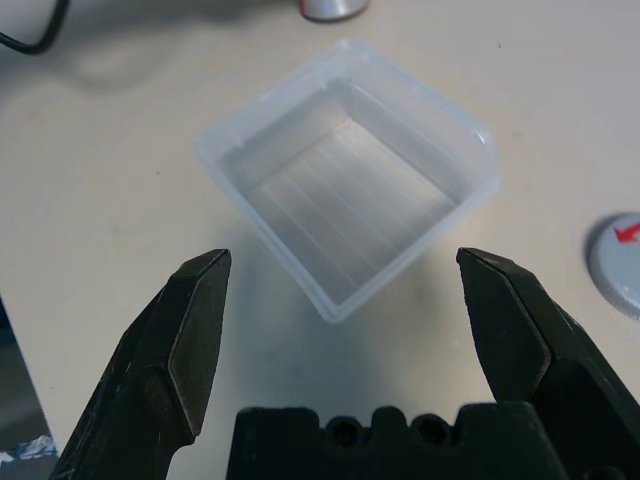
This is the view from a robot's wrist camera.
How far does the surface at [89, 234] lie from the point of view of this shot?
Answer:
I'd say 21.6 cm.
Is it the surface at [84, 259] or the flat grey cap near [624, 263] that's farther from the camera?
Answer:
The surface at [84, 259] sits farther back.
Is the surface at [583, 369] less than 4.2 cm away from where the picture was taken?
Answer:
no
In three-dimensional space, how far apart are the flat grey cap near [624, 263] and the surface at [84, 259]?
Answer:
About 25.5 cm, straight-line.
